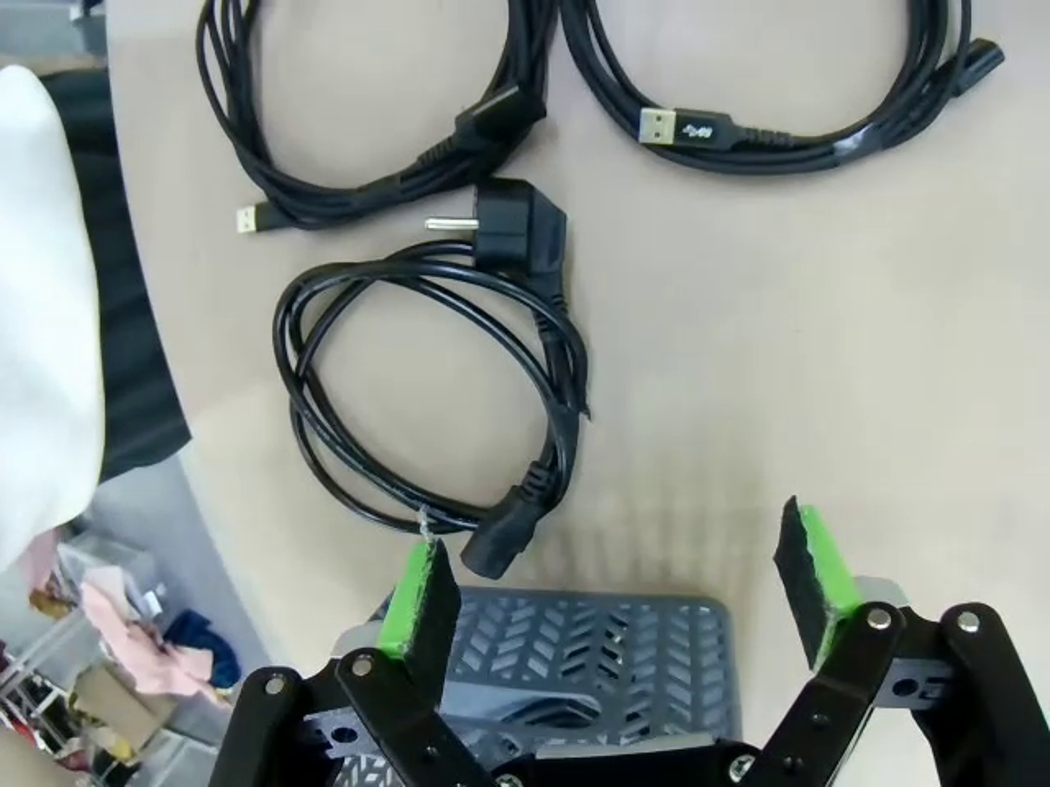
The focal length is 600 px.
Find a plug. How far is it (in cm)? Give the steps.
Location: (515, 225)
Edge pixels: (490, 271), (547, 199)
Span in pixels = √((547 − 490)² + (271 − 199)²) = 92 px
Real span ≈ 3.5 cm
Distance from the camera = focal length × real span / span in pixels = 600 × 3.5 / 92 = 22.8 cm
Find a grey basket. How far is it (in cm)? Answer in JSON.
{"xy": [548, 668], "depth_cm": 25.8}
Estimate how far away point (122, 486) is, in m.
1.82
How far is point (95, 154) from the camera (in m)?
0.28
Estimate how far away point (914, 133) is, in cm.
17.6
